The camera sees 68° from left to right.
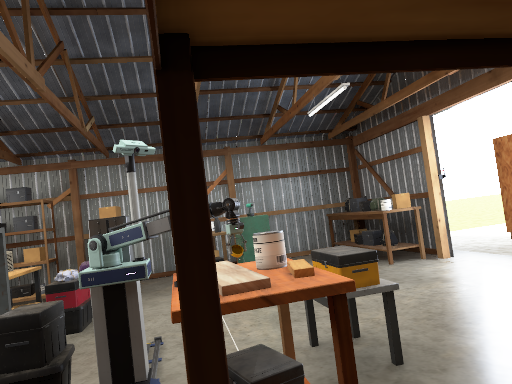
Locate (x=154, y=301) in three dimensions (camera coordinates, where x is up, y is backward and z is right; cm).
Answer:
(-168.1, -580.8, -155.8)

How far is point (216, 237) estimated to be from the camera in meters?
8.572

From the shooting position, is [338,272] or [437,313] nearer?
[338,272]

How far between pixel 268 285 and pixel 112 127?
6.638 metres

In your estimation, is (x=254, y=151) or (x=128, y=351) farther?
(x=254, y=151)

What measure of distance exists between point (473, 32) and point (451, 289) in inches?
182.82

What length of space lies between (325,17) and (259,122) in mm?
7981

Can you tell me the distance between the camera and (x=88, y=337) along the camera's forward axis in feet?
13.970

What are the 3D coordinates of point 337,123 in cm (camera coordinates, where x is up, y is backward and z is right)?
(158.0, -872.8, 188.0)

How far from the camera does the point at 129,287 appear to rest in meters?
2.261

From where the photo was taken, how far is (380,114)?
26.637 ft

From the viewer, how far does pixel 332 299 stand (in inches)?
57.87

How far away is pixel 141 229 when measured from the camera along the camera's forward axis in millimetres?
1993

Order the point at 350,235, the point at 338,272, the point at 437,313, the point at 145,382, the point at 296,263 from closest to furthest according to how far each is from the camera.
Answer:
the point at 296,263 < the point at 145,382 < the point at 338,272 < the point at 437,313 < the point at 350,235

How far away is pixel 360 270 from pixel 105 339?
168.2 centimetres

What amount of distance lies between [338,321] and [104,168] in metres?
7.715

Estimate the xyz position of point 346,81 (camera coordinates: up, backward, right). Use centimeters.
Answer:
(216.2, -740.2, 177.1)

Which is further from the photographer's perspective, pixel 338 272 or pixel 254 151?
pixel 254 151

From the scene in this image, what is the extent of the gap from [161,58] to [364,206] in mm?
7394

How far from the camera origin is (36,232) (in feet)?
24.895

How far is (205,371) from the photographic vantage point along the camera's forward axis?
32.5 centimetres

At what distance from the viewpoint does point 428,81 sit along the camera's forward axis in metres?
5.602

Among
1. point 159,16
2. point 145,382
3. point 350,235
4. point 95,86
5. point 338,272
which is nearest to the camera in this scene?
point 159,16
